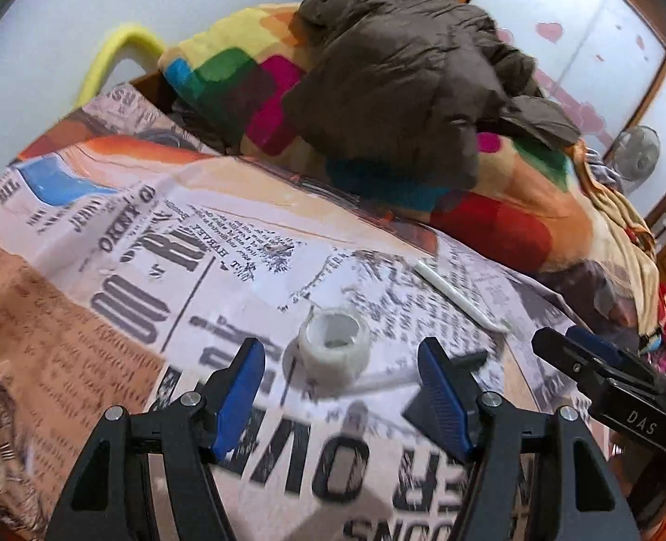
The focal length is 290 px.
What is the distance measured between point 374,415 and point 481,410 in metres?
0.090

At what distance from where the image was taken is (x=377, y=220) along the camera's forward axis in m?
0.243

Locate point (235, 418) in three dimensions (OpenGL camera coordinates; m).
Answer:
(-0.032, -0.048, -0.080)

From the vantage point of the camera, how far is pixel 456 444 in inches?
2.61

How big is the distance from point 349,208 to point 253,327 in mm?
135

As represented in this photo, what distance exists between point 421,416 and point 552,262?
0.304m

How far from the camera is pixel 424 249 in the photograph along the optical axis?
236 mm

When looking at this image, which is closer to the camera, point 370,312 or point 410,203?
point 370,312

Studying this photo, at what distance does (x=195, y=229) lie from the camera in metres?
0.190

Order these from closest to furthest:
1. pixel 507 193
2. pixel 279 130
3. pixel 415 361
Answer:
pixel 415 361 < pixel 507 193 < pixel 279 130

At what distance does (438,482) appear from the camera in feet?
0.413

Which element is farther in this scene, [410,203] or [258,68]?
[258,68]

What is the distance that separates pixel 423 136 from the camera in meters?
0.202

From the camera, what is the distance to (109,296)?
141mm

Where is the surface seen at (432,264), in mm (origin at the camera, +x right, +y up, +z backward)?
(83, 5, -228)

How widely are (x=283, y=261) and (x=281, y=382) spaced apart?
8.4 centimetres

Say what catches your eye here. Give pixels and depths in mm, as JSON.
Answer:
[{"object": "bed sheet", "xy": [109, 268], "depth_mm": 151}]

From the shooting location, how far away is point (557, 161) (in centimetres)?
31.5
